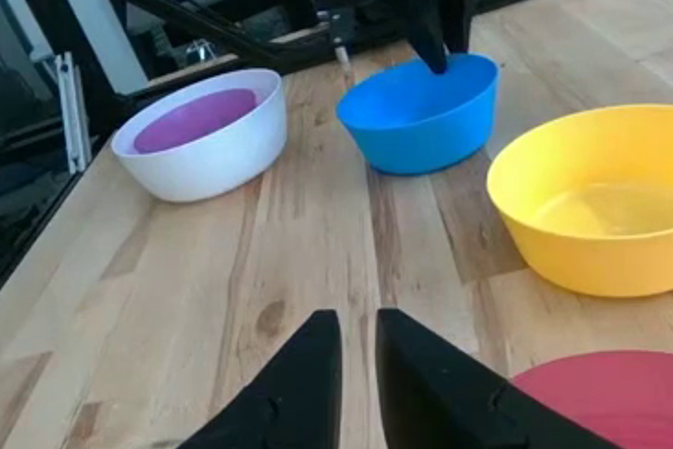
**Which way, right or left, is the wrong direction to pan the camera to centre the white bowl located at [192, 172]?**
right

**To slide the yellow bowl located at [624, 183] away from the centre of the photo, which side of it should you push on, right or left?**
left

